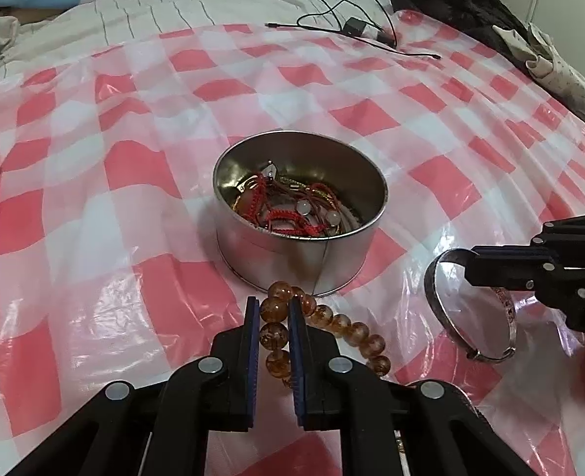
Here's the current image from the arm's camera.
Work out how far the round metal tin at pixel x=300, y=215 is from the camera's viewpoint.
19.8 centimeters.
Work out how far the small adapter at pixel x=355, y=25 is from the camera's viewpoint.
56.8 centimeters.
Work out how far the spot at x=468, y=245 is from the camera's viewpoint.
20.0 centimeters.
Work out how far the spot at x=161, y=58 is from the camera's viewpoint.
33.4 centimeters.
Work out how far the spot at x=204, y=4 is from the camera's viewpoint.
50.6 centimeters.
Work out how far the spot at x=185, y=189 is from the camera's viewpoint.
20.4 centimeters.
